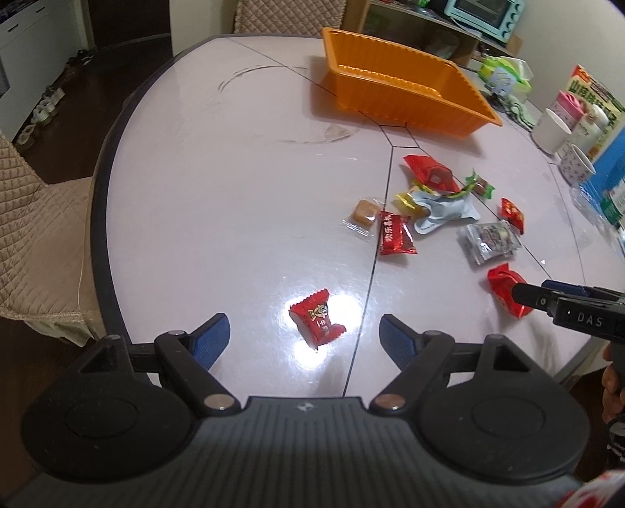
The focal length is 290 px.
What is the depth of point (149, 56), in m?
1.809
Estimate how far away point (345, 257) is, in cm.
25.9
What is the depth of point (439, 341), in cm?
8.7
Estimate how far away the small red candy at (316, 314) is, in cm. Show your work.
True span ≈ 3.8 cm
Edge pixels: (307, 297), (331, 341)
Span in pixels = √((331 - 307)² + (341 - 297)²) = 50 px
Depth = focal length · true span / span in pixels = 290 · 3.8 / 50 = 22.0 cm
